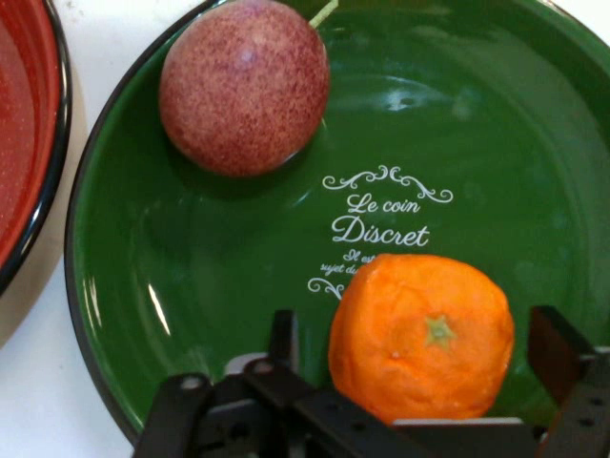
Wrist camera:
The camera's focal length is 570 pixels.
green plate pixel:
x=496, y=125
the orange distance from viewpoint:
18 centimetres
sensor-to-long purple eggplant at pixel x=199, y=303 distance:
Long purple eggplant not found
estimated depth of the spot at x=119, y=320:
21 centimetres
the spot at x=132, y=110 depth from viewpoint:
22 centimetres
